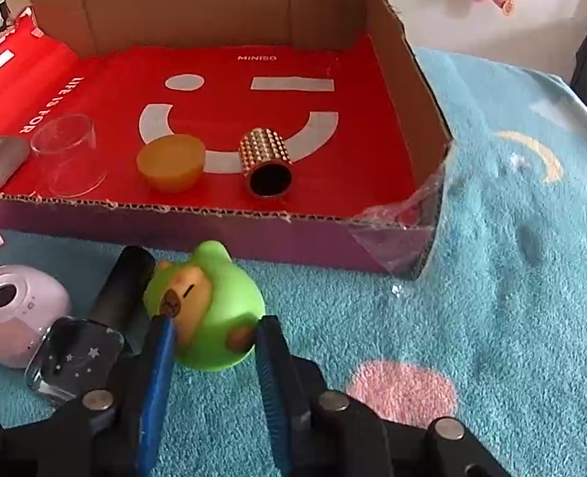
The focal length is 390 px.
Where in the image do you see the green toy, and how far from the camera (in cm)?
(209,315), 11.6 cm

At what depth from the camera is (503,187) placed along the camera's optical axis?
0.219 metres

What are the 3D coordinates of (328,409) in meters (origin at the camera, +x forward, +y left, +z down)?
(0.079, -0.009, 0.037)

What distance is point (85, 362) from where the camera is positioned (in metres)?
0.117

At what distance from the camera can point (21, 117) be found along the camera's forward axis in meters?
0.266

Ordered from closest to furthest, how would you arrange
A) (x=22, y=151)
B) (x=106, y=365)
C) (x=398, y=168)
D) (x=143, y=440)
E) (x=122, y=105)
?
1. (x=143, y=440)
2. (x=106, y=365)
3. (x=398, y=168)
4. (x=22, y=151)
5. (x=122, y=105)

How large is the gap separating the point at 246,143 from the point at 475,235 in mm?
129

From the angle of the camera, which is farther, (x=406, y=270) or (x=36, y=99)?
(x=36, y=99)

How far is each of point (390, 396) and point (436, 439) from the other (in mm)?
66

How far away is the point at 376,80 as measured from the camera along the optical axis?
0.253 metres

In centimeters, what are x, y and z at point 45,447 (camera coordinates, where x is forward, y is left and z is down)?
(5.5, 4.4, 4.1)

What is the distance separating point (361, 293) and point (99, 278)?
118mm

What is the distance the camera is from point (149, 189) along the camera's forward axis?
200mm

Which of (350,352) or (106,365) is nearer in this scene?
(106,365)

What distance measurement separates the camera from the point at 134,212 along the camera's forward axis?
13.8 centimetres

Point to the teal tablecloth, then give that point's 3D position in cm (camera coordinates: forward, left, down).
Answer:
[531, 296], at (16.4, -11.8, 2.8)

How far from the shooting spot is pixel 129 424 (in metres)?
0.070

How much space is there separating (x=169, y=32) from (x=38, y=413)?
1.144ft

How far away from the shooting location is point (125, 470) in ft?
0.197
